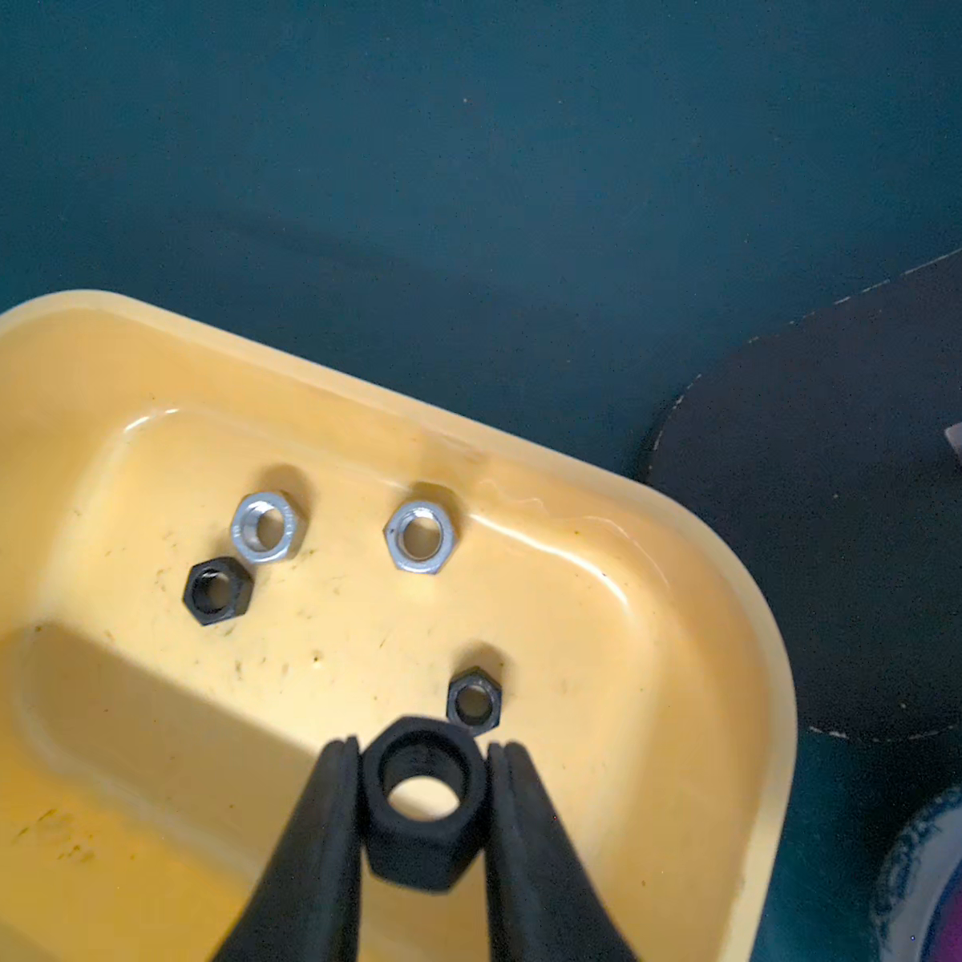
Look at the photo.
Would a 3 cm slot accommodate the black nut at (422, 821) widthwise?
yes
